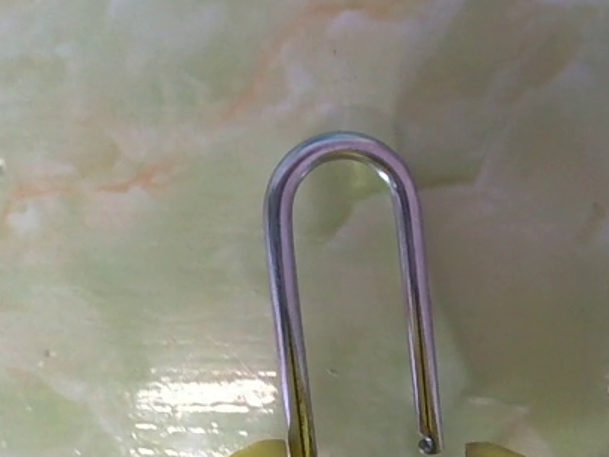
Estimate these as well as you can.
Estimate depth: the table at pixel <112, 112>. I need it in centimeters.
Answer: The table at pixel <112, 112> sits 10.1 cm from the camera.
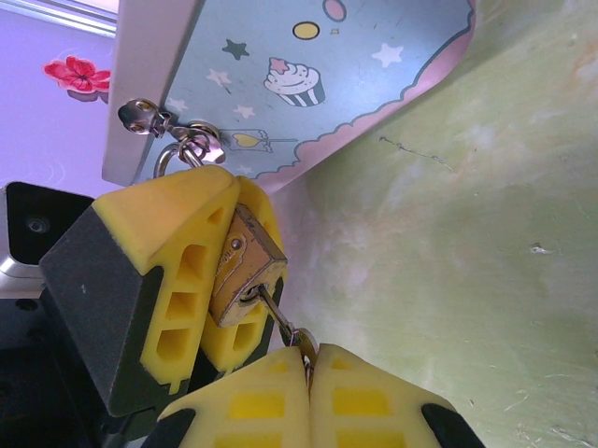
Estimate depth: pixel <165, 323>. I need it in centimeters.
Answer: Pixel <165, 323> sits 9.7 cm from the camera.
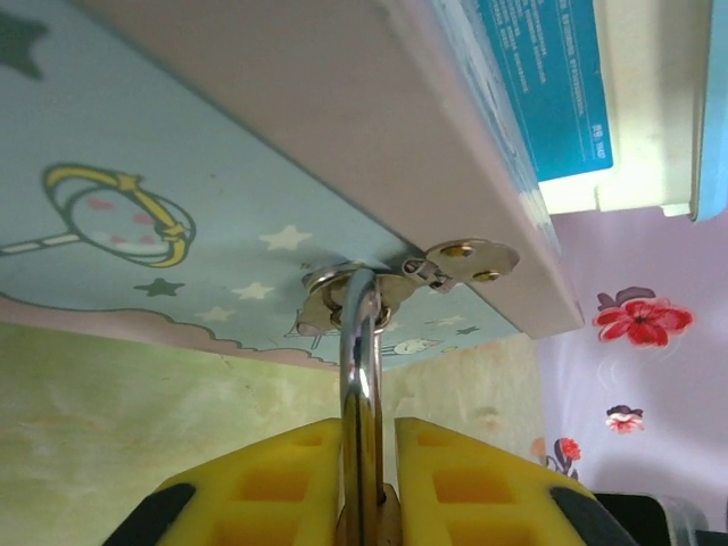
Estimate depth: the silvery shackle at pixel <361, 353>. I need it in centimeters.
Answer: The silvery shackle at pixel <361, 353> sits 6.8 cm from the camera.
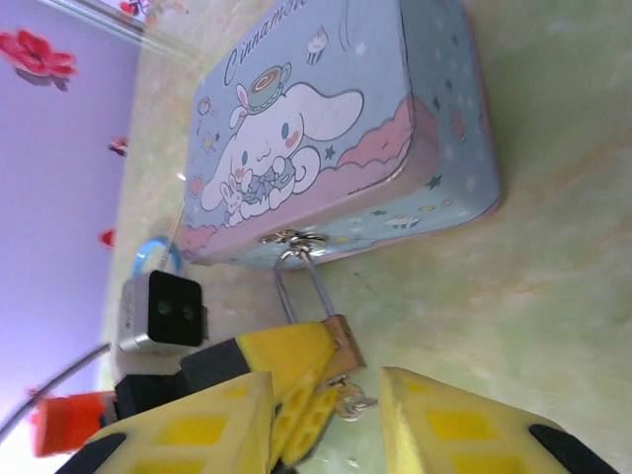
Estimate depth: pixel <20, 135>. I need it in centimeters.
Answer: Pixel <20, 135> sits 62.1 cm from the camera.
